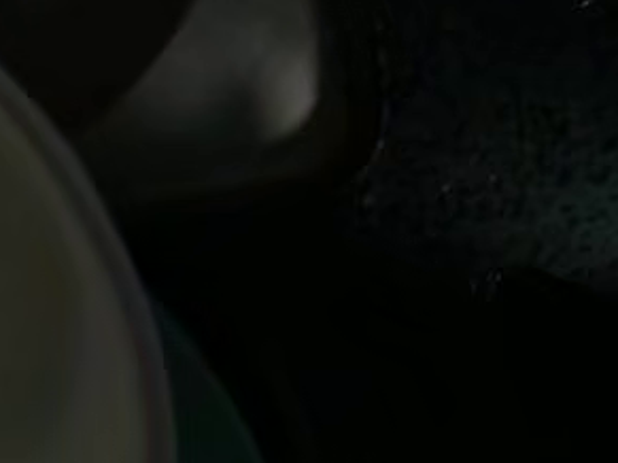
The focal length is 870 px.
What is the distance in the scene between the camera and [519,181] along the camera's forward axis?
0.172 meters

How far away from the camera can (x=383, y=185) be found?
173mm

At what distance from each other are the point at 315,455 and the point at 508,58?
0.280ft

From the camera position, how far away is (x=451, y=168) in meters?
0.172

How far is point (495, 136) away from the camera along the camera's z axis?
0.171 m

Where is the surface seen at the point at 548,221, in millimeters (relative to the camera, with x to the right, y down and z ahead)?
(44, -2, 172)

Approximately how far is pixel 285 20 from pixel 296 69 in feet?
0.034

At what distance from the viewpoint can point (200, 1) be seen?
0.190m

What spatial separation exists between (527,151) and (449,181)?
0.015 metres

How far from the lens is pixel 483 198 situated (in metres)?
0.172

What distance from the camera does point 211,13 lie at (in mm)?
188

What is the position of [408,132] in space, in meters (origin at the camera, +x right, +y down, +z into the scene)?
(0.019, -0.019, 0.172)

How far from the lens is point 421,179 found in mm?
173

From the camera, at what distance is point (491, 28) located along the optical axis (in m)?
0.169

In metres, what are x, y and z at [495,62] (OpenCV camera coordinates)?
(0.035, -0.032, 0.170)

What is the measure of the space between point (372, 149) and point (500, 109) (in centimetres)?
2.5

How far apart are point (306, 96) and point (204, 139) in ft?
0.086
